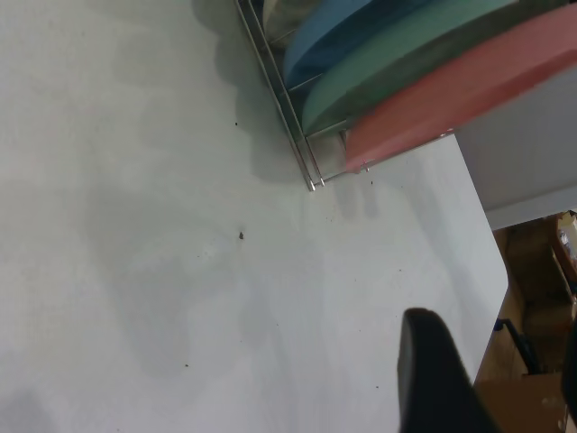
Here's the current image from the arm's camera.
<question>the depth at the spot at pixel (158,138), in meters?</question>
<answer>0.298 m.</answer>
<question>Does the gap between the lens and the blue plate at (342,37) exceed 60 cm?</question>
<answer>No.</answer>
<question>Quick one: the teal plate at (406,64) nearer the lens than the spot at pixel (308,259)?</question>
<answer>Yes.</answer>
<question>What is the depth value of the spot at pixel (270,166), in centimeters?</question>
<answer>37.4 cm.</answer>
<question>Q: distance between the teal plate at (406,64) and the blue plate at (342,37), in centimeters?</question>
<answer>4.4 cm.</answer>
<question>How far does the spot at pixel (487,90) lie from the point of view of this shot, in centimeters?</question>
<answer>27.4 cm.</answer>
